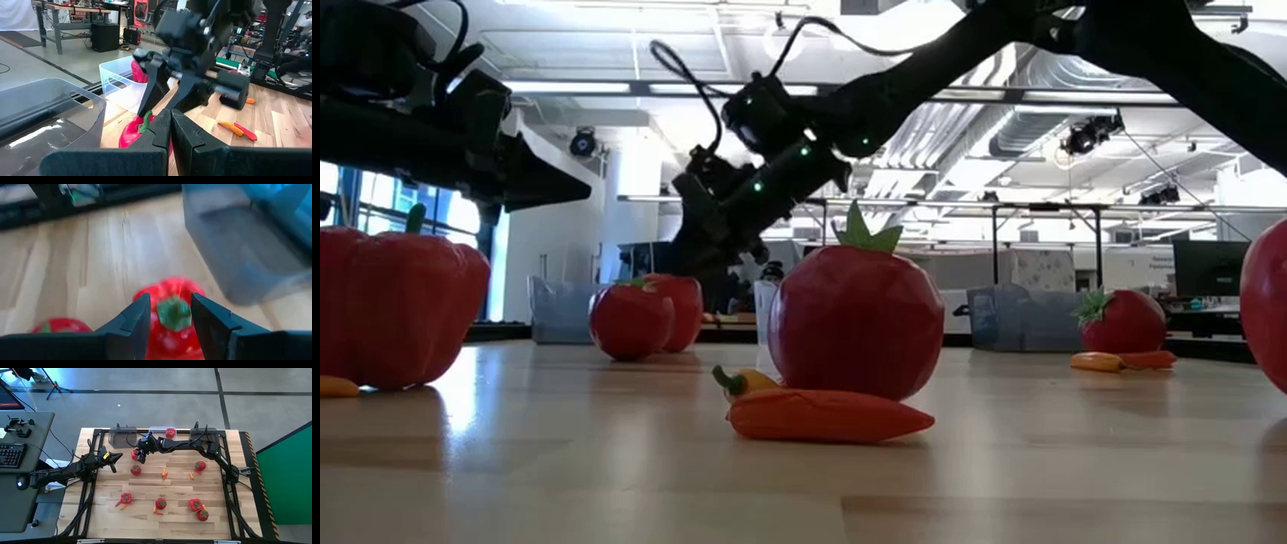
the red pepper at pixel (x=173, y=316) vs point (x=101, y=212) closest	the red pepper at pixel (x=173, y=316)
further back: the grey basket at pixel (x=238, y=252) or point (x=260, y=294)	the grey basket at pixel (x=238, y=252)
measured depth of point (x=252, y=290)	15 centimeters
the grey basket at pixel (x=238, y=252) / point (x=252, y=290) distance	9 centimeters
